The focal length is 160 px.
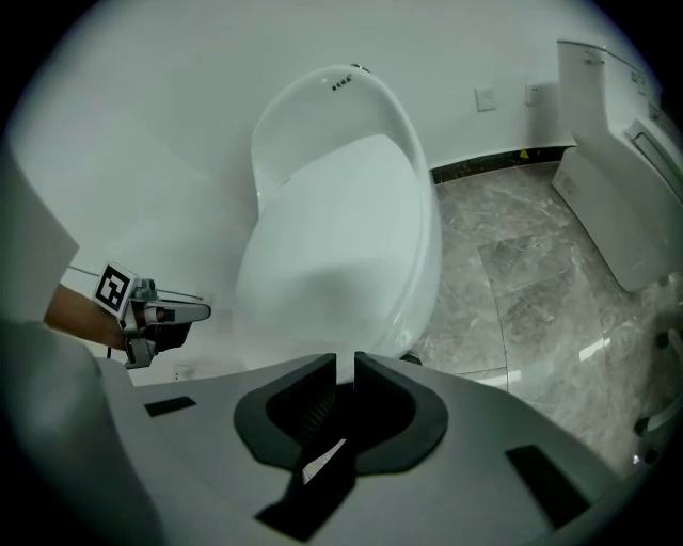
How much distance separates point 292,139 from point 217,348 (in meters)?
0.800

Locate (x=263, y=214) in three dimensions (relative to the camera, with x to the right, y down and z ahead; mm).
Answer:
(-194, -135, 350)

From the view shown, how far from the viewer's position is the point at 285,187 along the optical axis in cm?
33.2

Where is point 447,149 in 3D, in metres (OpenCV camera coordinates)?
(0.439, -0.516, 0.517)

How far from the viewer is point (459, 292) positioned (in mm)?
452

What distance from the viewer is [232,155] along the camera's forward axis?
0.557 metres

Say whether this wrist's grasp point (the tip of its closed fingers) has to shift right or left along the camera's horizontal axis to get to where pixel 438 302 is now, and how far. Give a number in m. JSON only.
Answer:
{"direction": "right", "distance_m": 0.311}

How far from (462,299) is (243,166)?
1.056 metres

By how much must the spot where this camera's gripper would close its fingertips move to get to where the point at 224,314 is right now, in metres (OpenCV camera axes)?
(-0.529, 0.139, 0.508)

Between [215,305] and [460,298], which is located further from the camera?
[215,305]

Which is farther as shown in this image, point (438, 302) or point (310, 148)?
point (438, 302)

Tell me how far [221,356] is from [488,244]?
1138 millimetres

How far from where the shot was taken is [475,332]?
0.382 m

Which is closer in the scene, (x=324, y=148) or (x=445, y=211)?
(x=324, y=148)

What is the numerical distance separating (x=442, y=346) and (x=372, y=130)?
57.8cm

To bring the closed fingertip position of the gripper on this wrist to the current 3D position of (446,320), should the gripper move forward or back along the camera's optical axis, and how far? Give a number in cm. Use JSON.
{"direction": "forward", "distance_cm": 33.3}

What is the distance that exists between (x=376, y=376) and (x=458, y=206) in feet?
2.463

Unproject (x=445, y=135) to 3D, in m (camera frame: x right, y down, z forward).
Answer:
(0.408, -0.546, 0.469)

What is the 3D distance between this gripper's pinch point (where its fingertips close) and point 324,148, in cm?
39.3

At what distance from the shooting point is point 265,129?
0.292 metres

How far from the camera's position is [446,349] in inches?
15.97

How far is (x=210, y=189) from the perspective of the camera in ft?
2.093

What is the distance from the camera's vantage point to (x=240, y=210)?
79.0 cm

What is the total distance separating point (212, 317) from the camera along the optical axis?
56.6 cm

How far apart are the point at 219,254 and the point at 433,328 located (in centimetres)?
93.1

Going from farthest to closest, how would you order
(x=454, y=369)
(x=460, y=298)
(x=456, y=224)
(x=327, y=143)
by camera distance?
(x=456, y=224), (x=460, y=298), (x=454, y=369), (x=327, y=143)

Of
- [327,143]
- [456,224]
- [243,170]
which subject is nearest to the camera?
[327,143]
